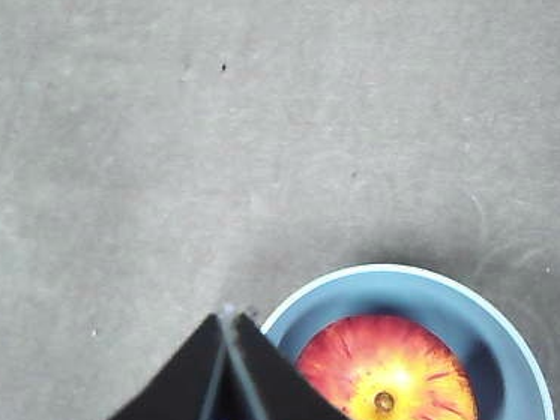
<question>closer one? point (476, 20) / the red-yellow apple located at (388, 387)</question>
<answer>the red-yellow apple located at (388, 387)</answer>
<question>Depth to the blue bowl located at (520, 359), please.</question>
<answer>approximately 265 millimetres</answer>
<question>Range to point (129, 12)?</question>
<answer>approximately 424 millimetres</answer>
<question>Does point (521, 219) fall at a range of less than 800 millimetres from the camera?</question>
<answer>yep</answer>
